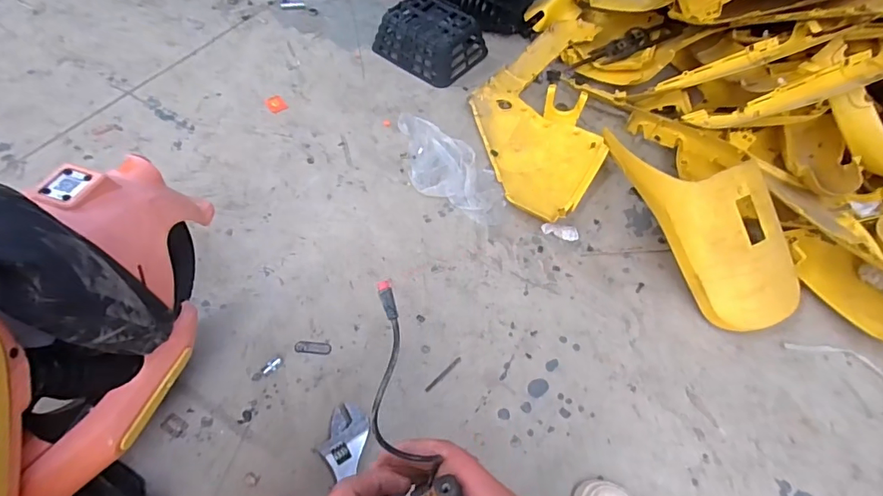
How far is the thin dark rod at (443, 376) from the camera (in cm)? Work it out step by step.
Edges: (425, 392), (461, 357)
Real size ≈ 9.6 cm
Size in the image = √((461 − 425)² + (392 − 357)²) = 50 px
Focal length ≈ 450 px
Distance = focal length × real size / size in the image = 450 × 9.6 / 50 = 86.4 cm
